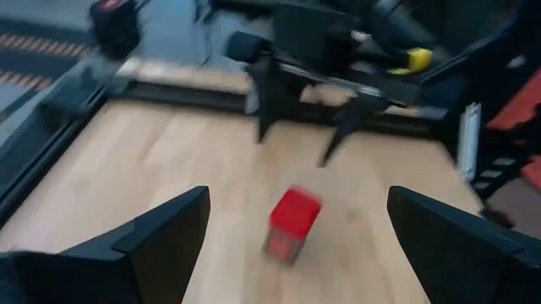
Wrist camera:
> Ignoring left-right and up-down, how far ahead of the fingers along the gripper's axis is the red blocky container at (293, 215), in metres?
0.170 metres
